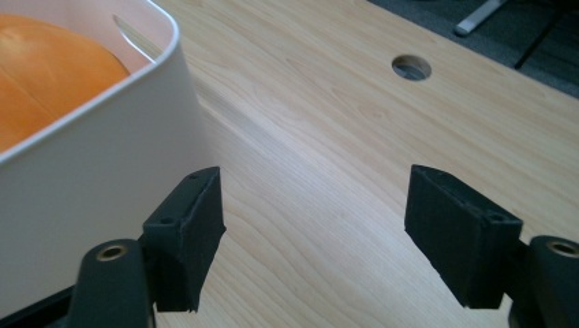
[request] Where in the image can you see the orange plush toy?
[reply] (47, 67)
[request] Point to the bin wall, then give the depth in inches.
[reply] (88, 178), 6 inches
